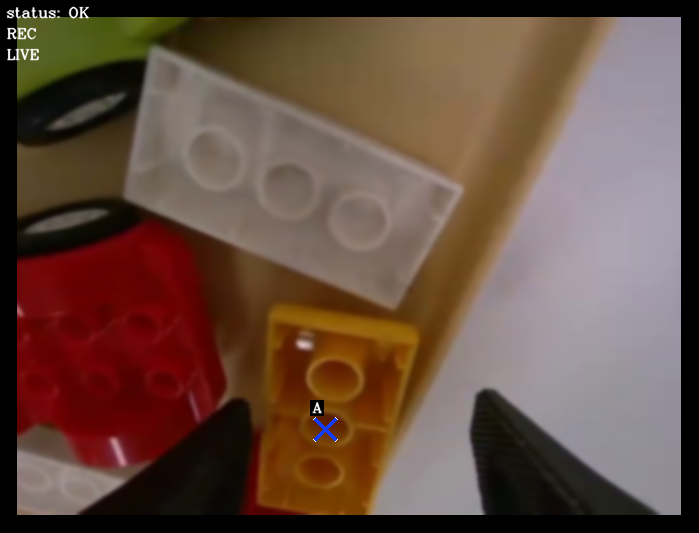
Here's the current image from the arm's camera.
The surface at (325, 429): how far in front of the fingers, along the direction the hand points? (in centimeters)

The fingertips would draw even with the surface at (325, 429) after a forward move of 0.7 cm.

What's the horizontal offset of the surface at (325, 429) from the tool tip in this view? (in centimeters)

For the fingers to line up with the surface at (325, 429), the hand should shift 0.9 cm to the left.

